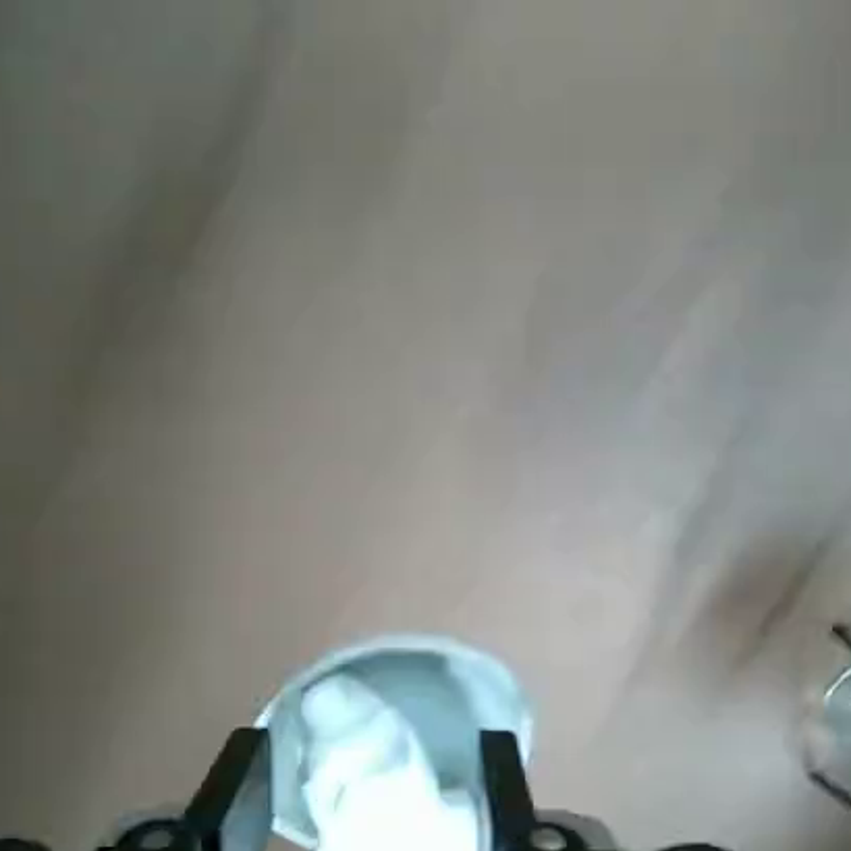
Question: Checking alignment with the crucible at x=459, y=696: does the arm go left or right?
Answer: right

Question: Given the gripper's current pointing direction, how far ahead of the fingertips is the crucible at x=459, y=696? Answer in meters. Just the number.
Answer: 0.007

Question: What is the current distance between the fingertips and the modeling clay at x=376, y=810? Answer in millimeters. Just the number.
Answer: 18

